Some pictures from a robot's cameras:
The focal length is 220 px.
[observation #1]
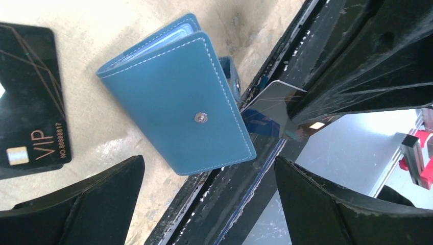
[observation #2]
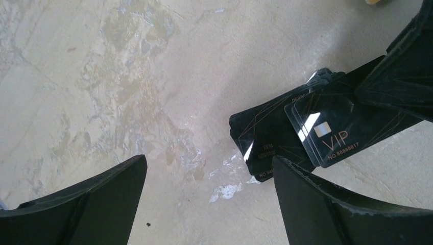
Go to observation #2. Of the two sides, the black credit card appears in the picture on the right.
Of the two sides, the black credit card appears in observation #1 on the left.
